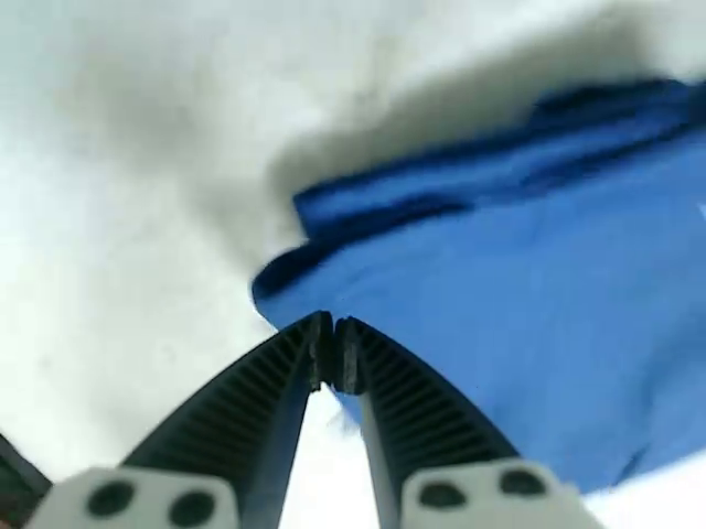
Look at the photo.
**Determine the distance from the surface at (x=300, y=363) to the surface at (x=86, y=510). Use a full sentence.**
The surface at (x=300, y=363) and the surface at (x=86, y=510) are 5.2 centimetres apart.

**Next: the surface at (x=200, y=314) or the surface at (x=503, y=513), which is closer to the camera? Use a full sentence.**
Of the two, the surface at (x=200, y=314) and the surface at (x=503, y=513), the one nearest the camera is the surface at (x=503, y=513).

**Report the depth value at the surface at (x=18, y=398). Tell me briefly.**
The scene depth at the surface at (x=18, y=398) is 21.9 centimetres.

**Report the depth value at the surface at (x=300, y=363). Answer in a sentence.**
The camera's distance to the surface at (x=300, y=363) comes out to 11.4 centimetres.

